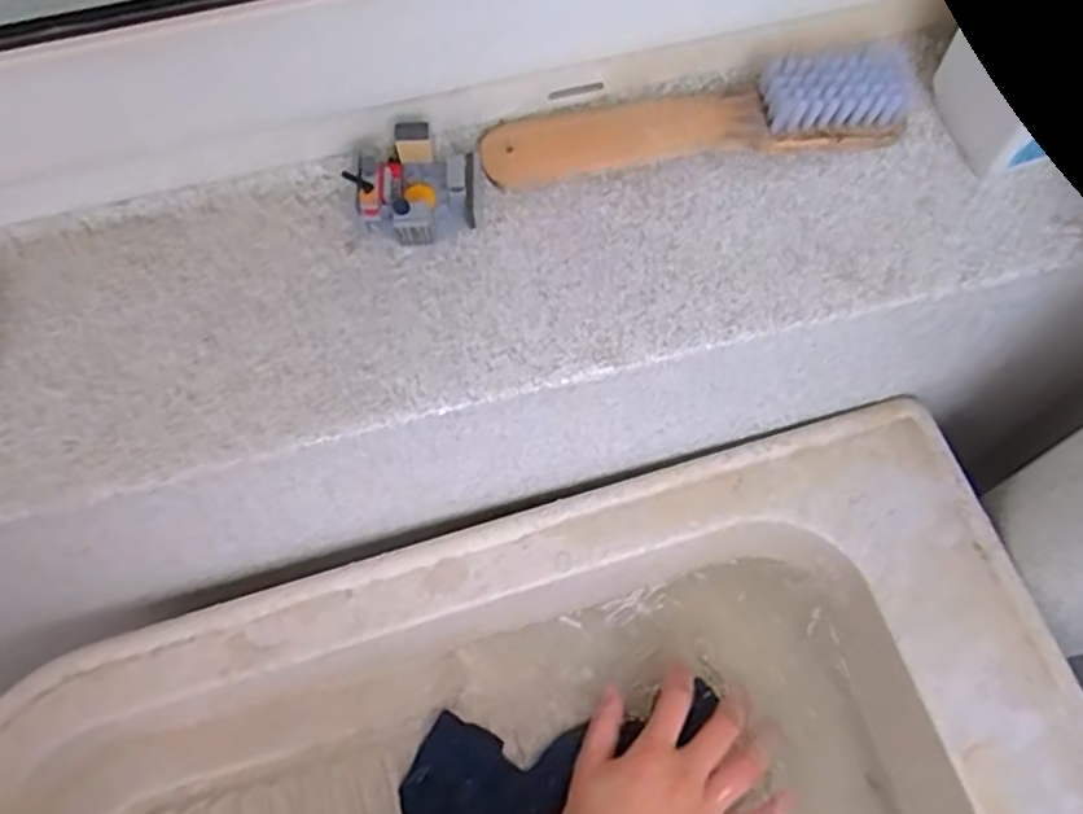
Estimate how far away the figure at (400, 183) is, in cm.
39.1
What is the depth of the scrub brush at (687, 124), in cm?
40.5
